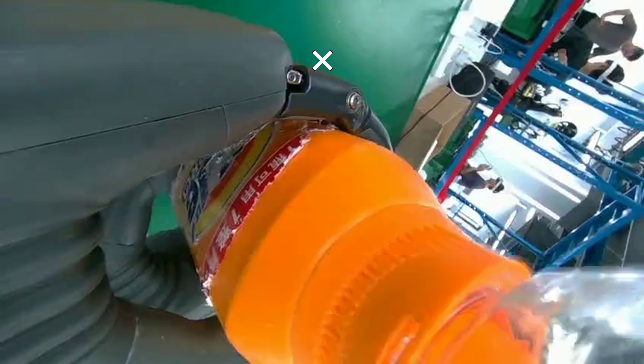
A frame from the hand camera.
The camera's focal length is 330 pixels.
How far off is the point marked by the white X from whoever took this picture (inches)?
~18.8 inches
